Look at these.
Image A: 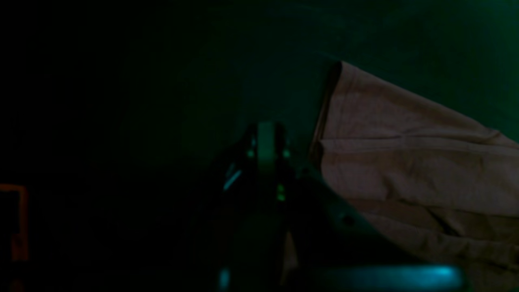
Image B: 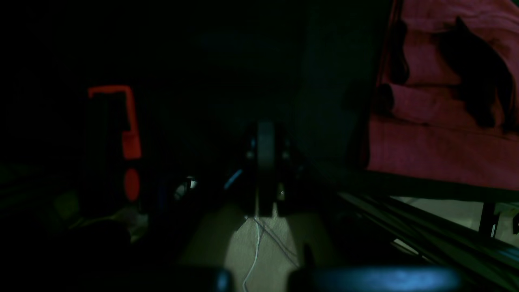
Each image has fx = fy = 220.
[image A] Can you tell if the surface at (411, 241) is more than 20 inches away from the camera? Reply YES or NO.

NO

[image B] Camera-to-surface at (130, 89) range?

6.7 inches

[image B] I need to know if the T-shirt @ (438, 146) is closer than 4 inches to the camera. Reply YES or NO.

NO

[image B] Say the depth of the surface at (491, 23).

8.3 inches

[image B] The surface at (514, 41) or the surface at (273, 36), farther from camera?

the surface at (514, 41)

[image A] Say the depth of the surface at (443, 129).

10.1 inches

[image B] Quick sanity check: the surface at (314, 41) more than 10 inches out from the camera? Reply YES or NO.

NO

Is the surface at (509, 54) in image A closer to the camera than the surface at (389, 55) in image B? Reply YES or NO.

NO

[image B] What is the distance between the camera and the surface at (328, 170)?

7.9 inches

